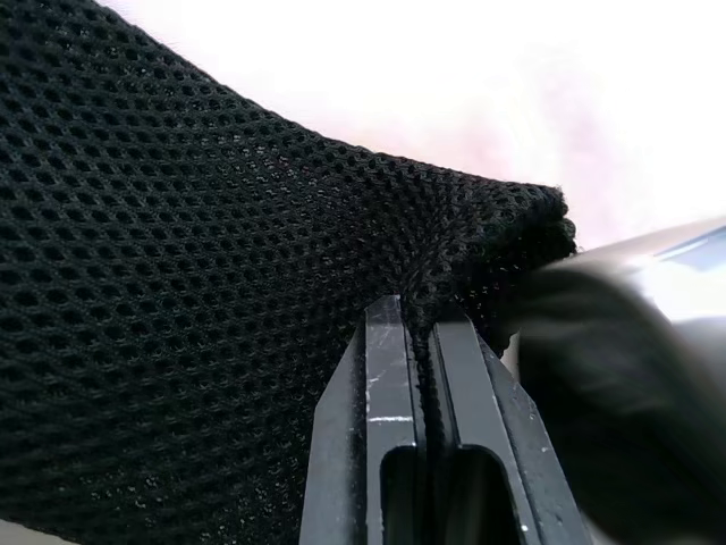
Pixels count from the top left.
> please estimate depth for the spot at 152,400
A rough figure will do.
0.08 metres
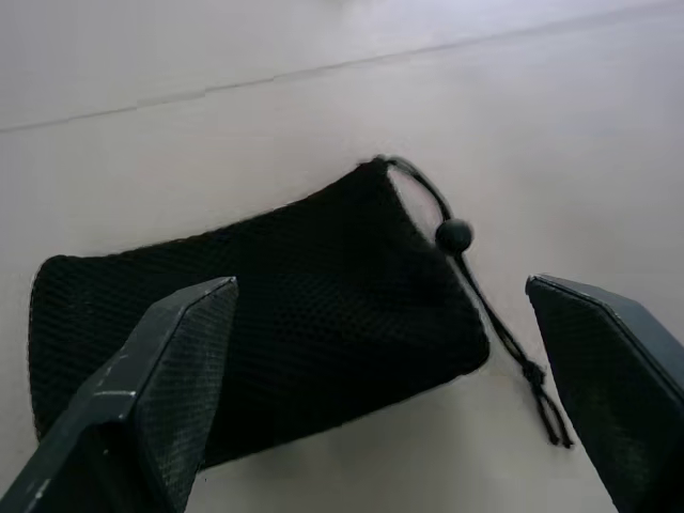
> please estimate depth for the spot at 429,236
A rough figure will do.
0.19 metres
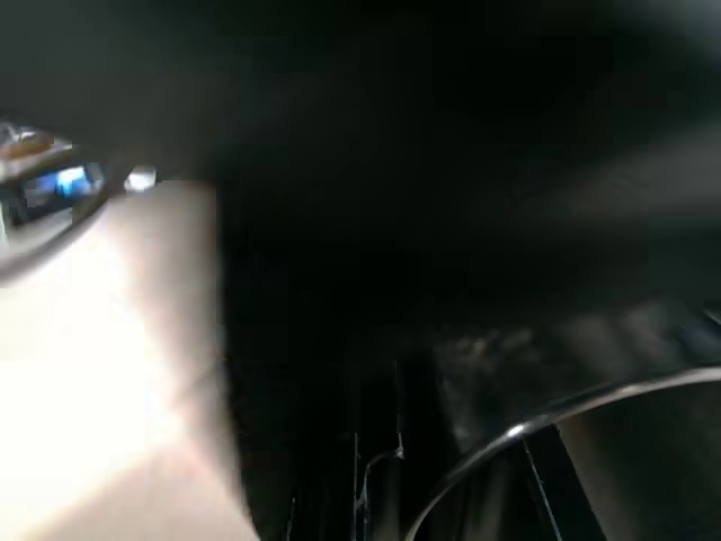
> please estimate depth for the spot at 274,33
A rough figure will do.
0.09 metres
